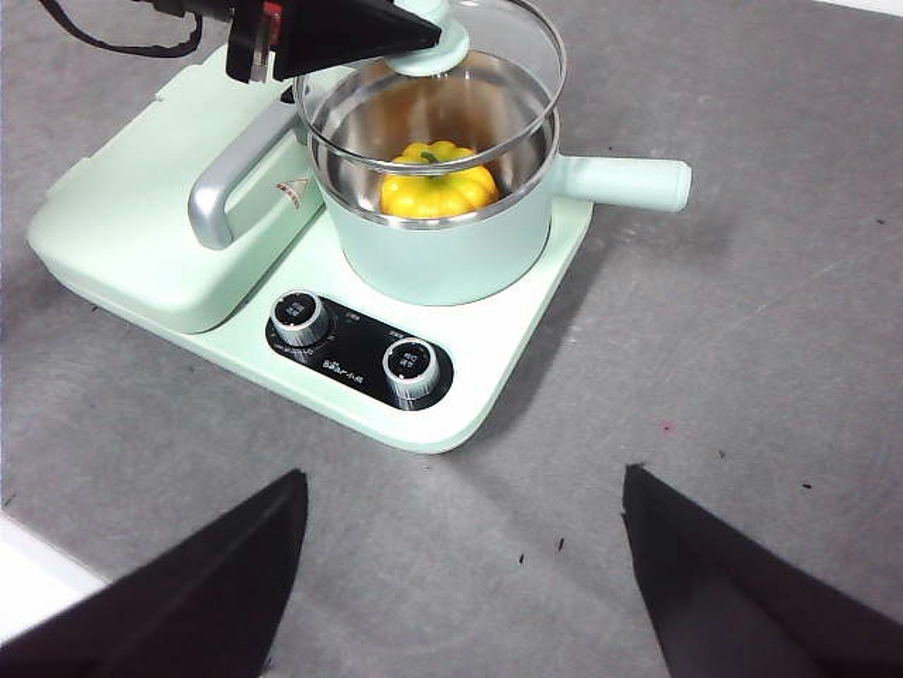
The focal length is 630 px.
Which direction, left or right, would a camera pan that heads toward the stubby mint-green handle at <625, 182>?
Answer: Right.
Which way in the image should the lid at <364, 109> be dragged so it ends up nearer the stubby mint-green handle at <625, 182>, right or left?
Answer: Right.
